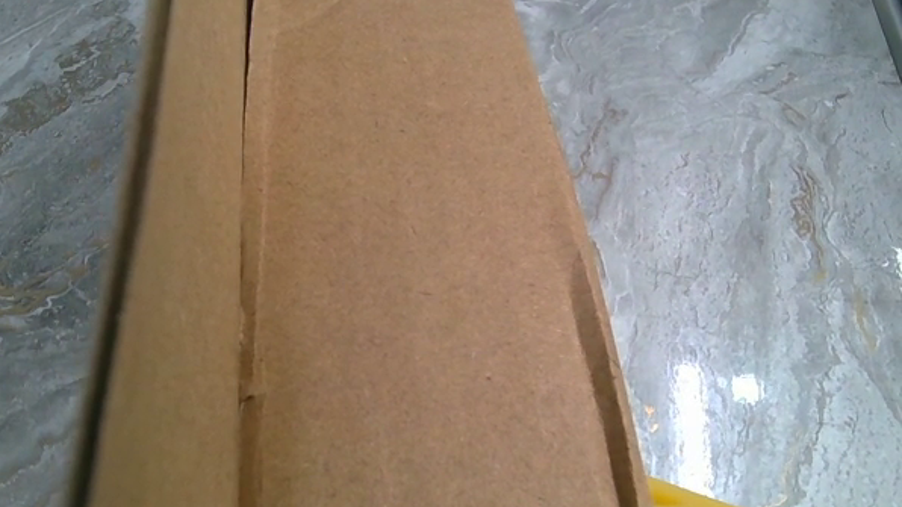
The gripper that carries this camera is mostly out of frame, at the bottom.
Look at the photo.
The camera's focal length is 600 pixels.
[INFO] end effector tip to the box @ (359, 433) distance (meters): 0.03
